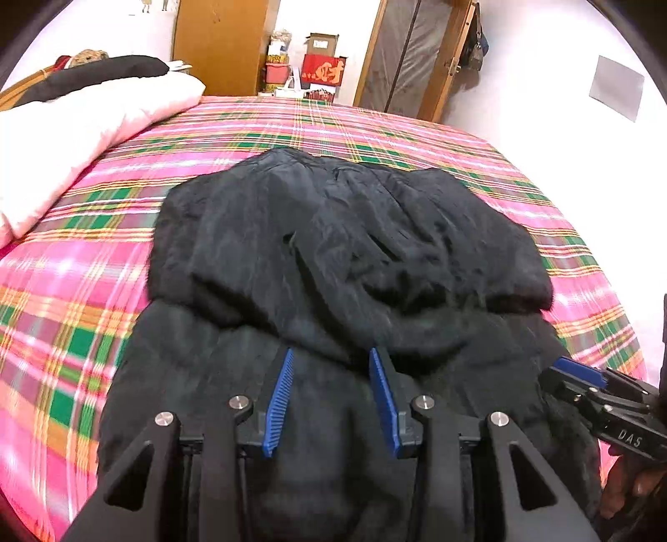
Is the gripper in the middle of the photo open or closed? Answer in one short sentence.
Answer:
The gripper is open.
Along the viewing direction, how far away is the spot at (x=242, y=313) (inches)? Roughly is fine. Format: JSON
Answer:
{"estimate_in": 7}
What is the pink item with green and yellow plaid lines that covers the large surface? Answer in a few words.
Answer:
A plaid bedspread
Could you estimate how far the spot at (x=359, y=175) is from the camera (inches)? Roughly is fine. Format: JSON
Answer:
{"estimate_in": 10}
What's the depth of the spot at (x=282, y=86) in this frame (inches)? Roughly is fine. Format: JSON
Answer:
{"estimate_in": 69}
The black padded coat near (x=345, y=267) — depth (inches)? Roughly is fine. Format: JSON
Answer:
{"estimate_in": 7}
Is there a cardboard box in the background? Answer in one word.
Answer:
Yes
